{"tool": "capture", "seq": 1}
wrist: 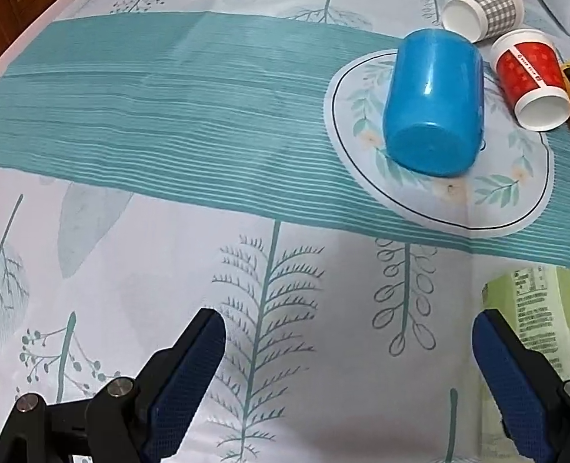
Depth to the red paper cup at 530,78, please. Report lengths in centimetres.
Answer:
around 22.8 centimetres
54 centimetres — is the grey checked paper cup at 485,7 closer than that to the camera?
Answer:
yep
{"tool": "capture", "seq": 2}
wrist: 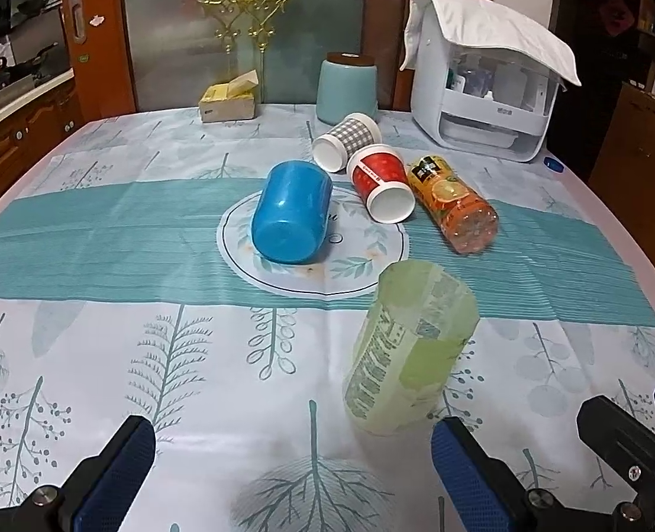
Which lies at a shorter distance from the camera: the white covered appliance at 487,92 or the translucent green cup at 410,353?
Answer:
the translucent green cup
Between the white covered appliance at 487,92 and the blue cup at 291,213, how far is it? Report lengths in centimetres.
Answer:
around 48.4 centimetres
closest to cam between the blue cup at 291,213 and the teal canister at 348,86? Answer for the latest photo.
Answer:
the blue cup
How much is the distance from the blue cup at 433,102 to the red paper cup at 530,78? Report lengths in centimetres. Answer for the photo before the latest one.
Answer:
around 12.3 centimetres
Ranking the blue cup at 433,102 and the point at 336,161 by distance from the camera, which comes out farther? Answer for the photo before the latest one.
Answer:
the point at 336,161
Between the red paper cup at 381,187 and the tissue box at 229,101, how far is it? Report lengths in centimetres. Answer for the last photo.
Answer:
around 40.4 centimetres
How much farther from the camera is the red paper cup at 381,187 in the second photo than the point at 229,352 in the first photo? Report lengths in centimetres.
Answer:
19.5 centimetres
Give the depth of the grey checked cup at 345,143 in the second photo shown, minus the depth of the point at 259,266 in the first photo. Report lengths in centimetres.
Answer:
26.2 centimetres
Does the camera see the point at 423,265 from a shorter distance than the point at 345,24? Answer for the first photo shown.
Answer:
yep
